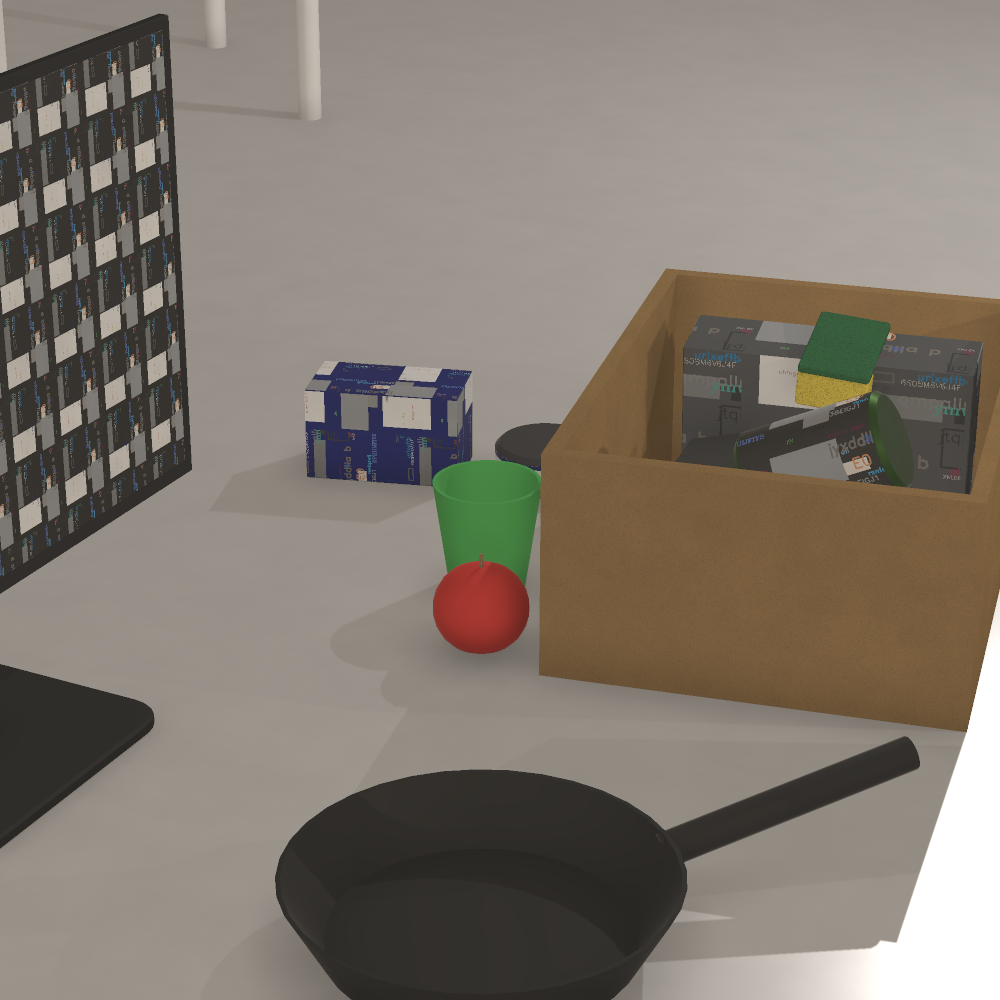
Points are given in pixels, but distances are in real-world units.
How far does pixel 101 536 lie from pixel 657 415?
454 millimetres

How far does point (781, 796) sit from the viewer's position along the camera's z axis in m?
1.547

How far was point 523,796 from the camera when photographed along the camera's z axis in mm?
1593

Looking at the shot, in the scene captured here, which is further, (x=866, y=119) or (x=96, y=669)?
(x=866, y=119)

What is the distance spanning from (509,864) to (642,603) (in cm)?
25.9

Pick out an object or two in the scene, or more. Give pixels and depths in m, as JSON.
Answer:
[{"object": "sponge", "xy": [839, 359], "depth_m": 1.947}, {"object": "cup", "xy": [488, 513], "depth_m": 1.872}]

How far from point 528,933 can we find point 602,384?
49.0 cm

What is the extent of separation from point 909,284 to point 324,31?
1224 millimetres

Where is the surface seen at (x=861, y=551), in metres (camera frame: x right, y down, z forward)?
(0.241, 0.034, 1.703)

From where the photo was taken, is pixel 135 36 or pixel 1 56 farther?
pixel 1 56

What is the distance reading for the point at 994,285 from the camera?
2.563 m

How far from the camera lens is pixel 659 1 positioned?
367.5 centimetres

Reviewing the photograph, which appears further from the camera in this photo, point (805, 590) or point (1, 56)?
point (1, 56)

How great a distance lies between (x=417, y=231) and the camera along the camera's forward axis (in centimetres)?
271.6

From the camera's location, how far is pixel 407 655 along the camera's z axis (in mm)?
1836

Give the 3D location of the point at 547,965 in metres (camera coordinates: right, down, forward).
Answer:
(0.027, 0.269, 1.477)

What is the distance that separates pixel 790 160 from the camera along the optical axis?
116.40 inches

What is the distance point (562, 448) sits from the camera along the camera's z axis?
174.8 centimetres
